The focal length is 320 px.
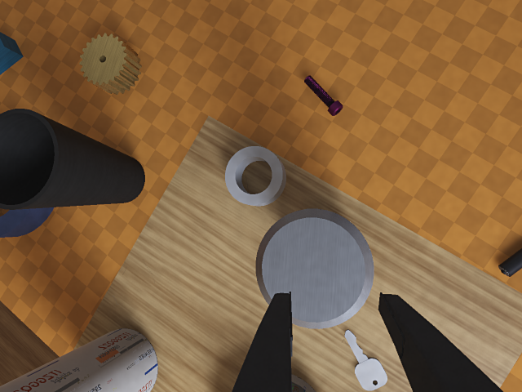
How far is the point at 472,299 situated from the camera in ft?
0.774

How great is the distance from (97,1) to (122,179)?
0.207m

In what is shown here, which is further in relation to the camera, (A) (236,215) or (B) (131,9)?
(B) (131,9)

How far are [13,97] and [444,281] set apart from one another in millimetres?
460

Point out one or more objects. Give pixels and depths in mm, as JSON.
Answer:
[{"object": "key", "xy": [366, 365], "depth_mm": 248}, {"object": "can", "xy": [316, 267], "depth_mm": 136}, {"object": "gear", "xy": [110, 64], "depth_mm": 303}, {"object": "cup", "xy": [28, 162], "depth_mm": 252}, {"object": "bolt", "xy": [324, 96], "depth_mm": 266}]

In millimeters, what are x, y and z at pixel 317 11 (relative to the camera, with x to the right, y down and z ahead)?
(52, -168, 284)

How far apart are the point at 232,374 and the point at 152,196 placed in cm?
17.7

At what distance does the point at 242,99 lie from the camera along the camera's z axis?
0.964 feet

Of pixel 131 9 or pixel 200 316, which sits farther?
pixel 131 9

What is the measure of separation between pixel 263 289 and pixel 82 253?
0.823 ft

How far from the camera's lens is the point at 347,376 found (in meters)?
0.253

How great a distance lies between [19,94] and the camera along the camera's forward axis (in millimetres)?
354

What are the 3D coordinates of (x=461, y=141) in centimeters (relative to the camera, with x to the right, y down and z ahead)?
(16.3, -4.4, 24.7)

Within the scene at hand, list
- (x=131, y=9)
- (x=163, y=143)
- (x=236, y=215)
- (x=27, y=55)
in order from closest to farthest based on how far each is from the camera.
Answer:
(x=236, y=215) < (x=163, y=143) < (x=131, y=9) < (x=27, y=55)

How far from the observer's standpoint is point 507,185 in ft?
0.776

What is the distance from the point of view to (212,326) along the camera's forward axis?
0.284 meters

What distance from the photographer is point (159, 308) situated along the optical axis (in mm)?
297

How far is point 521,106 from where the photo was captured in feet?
0.782
